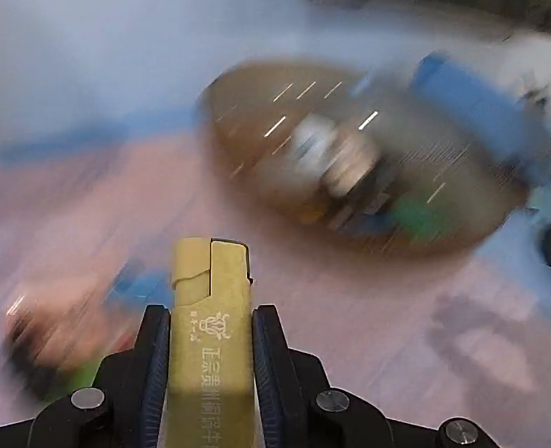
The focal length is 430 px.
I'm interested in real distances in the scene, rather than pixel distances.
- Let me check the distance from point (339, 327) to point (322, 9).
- approximately 40.0 centimeters
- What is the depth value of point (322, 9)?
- approximately 49.2 centimeters
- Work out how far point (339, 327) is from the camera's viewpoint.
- approximately 27.3 centimeters
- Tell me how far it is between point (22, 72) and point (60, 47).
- approximately 4.1 centimeters
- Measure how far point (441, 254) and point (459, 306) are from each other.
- approximately 7.8 centimeters
